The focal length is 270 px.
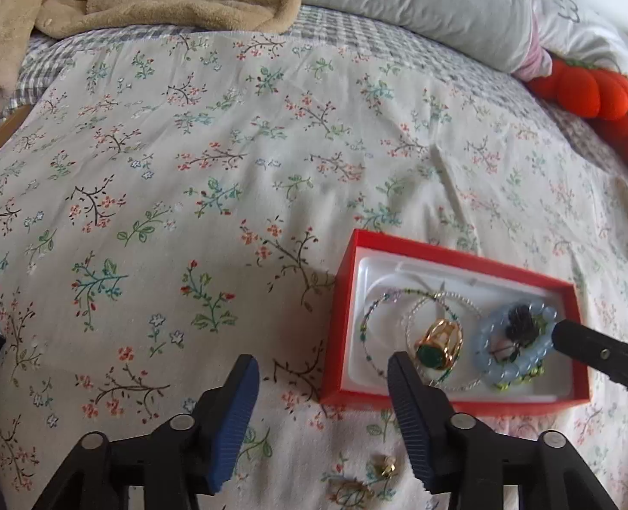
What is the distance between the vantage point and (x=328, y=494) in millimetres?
143

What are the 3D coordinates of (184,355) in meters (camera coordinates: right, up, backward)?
(-0.078, -0.059, -0.169)

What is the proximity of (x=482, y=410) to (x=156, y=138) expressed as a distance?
347 millimetres

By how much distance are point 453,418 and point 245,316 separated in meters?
0.14

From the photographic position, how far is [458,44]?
513mm

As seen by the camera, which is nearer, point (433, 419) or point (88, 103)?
point (433, 419)

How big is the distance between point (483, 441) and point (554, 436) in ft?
0.07

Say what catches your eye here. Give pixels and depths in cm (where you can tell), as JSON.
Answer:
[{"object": "green stone", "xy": [430, 356], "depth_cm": 15.1}, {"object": "red jewelry box", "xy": [338, 324]}, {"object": "orange plush", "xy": [591, 92]}, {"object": "pale blue bead bracelet", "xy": [484, 350]}, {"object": "thin beaded bracelet", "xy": [368, 328]}]

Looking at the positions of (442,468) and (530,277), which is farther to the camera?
(530,277)

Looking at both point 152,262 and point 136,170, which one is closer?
point 152,262

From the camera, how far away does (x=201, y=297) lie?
193 millimetres

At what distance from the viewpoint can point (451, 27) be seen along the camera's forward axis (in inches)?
18.61

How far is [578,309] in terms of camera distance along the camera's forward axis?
0.548 ft

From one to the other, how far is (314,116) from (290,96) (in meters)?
0.04

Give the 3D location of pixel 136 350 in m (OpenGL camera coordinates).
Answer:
(-0.109, -0.056, -0.164)

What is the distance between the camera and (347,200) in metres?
0.26

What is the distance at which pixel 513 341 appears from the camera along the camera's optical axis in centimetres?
16.4

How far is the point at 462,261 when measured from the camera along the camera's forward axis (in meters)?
0.18
